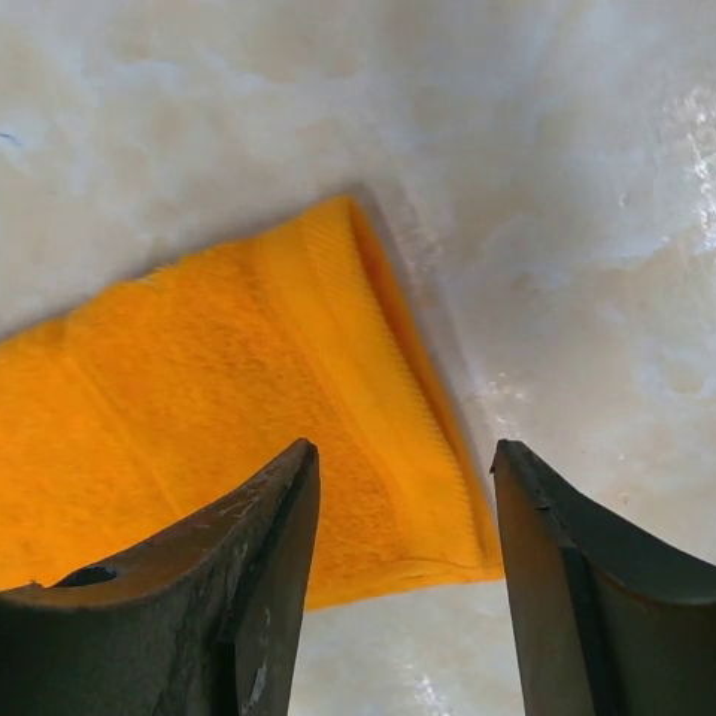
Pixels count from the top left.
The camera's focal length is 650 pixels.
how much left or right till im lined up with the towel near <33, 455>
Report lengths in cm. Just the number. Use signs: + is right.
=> -13.2
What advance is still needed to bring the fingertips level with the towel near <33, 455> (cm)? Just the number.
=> 3.8
